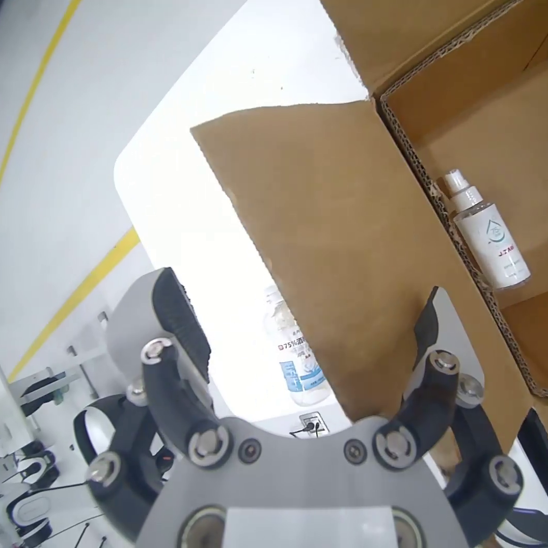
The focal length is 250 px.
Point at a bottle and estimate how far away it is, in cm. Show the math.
Position in the image: (483, 229)
Edges: (451, 170), (515, 285)
Size in the image = √((515 − 451)² + (285 − 170)²) = 132 px
Physical size ≈ 13.5 cm
Depth = focal length × physical size ÷ size in the image = 250 × 13.5 ÷ 132 = 25.6 cm
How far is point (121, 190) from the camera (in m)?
0.486
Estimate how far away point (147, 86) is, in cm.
113.0
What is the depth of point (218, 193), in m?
0.404
